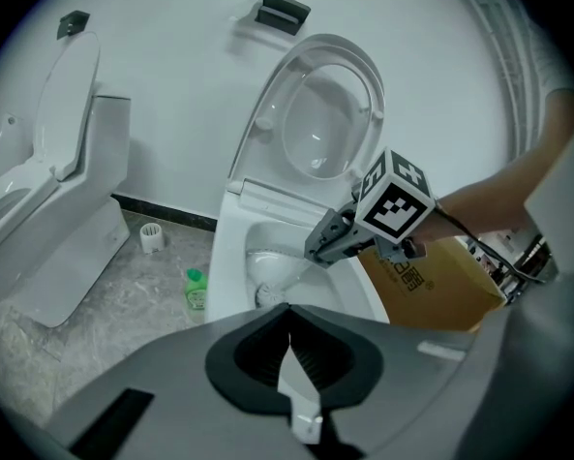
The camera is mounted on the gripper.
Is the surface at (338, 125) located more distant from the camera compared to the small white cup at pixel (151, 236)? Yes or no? No.
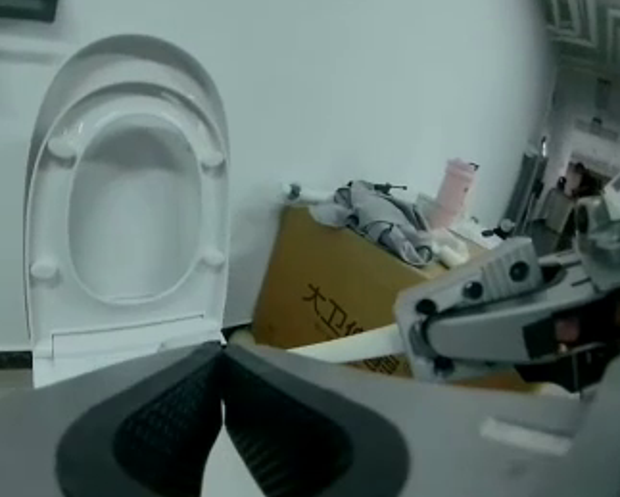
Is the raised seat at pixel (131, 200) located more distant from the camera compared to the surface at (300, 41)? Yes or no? No.
